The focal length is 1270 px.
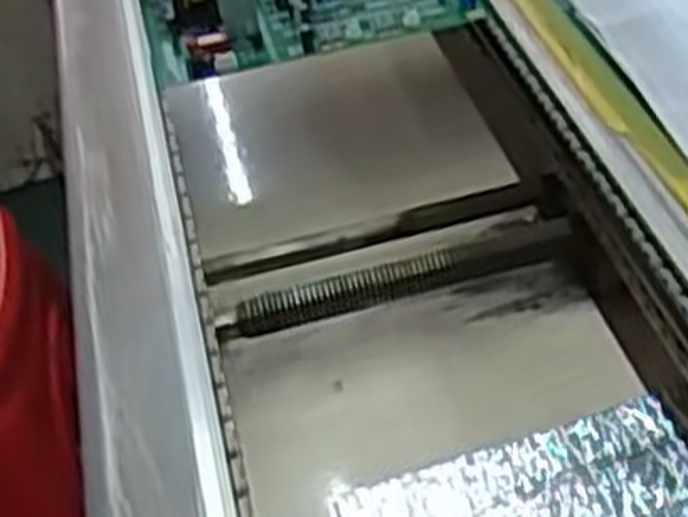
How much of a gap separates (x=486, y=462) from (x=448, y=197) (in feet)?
0.551

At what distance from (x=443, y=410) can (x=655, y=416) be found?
106 mm

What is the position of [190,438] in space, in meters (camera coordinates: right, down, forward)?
(-0.053, 0.063, 0.463)

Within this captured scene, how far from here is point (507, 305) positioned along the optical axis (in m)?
0.664

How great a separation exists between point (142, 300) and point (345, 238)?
16.6cm

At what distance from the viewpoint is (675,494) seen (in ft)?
1.768

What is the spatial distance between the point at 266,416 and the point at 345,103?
24.0 cm

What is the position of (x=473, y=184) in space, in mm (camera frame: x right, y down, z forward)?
(70, -40, 684)

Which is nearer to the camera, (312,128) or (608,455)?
(608,455)

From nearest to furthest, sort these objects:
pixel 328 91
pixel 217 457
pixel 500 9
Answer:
1. pixel 217 457
2. pixel 500 9
3. pixel 328 91

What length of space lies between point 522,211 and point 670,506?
0.203m

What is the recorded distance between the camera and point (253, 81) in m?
0.721

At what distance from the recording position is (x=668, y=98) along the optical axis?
22.67 inches

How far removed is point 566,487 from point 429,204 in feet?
0.618

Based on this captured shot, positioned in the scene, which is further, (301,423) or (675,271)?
(301,423)

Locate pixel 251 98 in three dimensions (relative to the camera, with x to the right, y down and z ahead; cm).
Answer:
(-5.4, -9.4, 75.1)

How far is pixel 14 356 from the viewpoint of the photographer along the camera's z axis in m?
1.049

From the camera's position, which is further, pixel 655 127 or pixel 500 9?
pixel 500 9

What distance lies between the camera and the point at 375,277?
2.126ft

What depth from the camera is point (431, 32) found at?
2.341 feet

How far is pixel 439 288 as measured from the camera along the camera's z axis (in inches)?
25.84

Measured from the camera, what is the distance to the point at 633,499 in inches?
21.32

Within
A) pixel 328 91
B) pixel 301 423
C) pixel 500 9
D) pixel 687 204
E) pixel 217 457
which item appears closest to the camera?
pixel 217 457
